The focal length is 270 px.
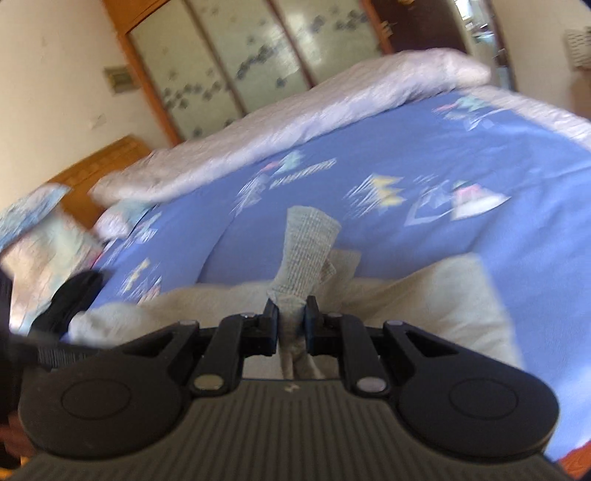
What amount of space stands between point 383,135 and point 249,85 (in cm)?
180.0

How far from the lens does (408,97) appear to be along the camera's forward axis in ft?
2.64

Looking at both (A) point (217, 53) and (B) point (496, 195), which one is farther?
(A) point (217, 53)

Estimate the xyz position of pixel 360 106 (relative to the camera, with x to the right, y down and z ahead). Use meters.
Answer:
(0.235, -0.449, 0.844)

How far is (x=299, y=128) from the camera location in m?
0.92

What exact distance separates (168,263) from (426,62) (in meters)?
1.07

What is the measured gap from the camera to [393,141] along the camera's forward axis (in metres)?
0.65

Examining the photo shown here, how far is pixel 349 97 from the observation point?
0.88 metres

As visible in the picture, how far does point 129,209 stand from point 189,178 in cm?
34.6

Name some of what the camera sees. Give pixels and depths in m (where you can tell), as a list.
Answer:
- pillow (37, 229)
- wooden headboard (96, 167): 1.374 m
- pants (425, 296)

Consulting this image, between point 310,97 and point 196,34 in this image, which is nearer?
point 310,97

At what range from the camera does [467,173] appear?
1.322 feet

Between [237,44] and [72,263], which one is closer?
[72,263]

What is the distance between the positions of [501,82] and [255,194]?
2851mm

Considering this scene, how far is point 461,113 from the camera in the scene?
2.004 feet

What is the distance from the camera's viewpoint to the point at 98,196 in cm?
128.3

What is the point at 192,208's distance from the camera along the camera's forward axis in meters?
0.91

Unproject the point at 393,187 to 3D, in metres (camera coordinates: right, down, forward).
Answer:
(0.188, -0.093, 0.478)
